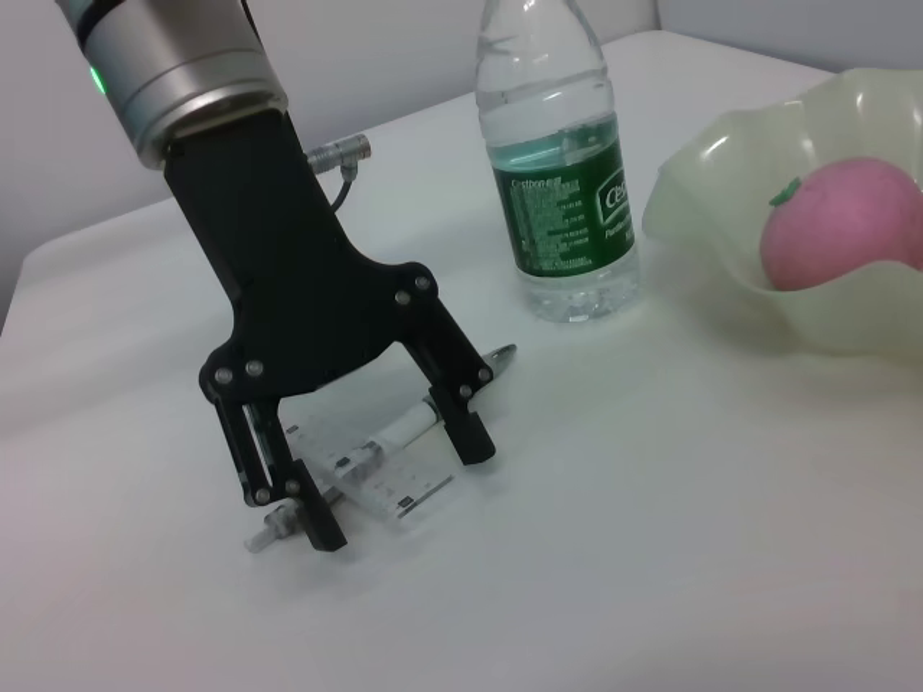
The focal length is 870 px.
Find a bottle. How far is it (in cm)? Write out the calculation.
Pixel: (560, 159)
Edge pixels: (492, 167), (620, 148)
Apparent size = sqrt((620 - 492)**2 + (167 - 148)**2) = 129 px
Real size ~ 5.8 cm
Depth = focal length * real size / apparent size = 870 * 5.8 / 129 = 39.1 cm
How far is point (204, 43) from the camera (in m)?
0.26
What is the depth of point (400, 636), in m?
0.29
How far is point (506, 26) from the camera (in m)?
0.36
